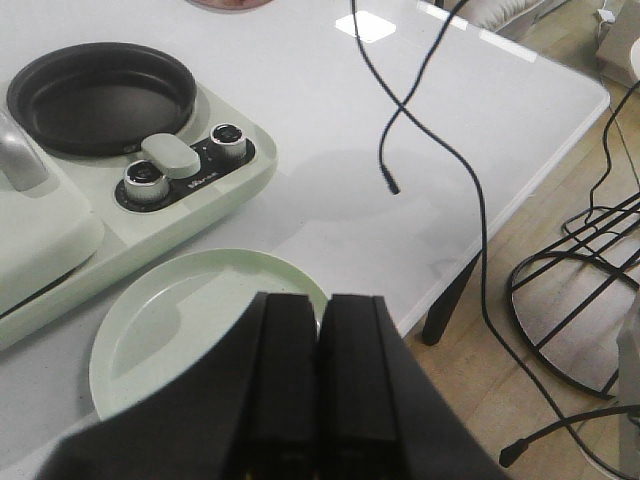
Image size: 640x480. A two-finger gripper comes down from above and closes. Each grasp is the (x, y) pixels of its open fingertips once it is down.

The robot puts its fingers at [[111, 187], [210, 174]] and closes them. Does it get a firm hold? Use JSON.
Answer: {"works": true}

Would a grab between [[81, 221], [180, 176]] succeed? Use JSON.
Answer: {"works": false, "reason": "finger_hits_object"}

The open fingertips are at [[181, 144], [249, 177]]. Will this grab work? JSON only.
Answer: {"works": false, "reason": "slips"}

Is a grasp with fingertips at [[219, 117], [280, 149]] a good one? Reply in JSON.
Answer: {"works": false, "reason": "misses"}

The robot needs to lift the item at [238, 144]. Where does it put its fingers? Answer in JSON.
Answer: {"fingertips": [[193, 149], [257, 148]]}

